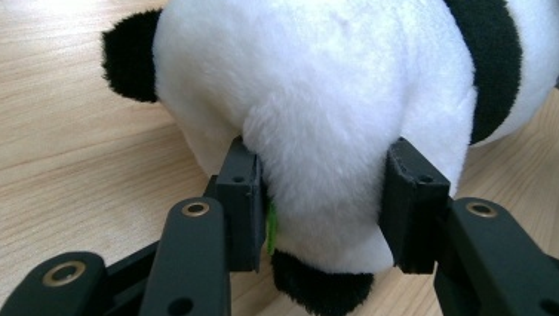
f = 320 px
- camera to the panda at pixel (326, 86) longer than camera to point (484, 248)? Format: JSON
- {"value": true}
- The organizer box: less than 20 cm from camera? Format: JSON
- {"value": null}
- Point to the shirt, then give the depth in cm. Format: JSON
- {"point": null, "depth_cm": null}
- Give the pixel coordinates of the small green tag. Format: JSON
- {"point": [270, 226]}
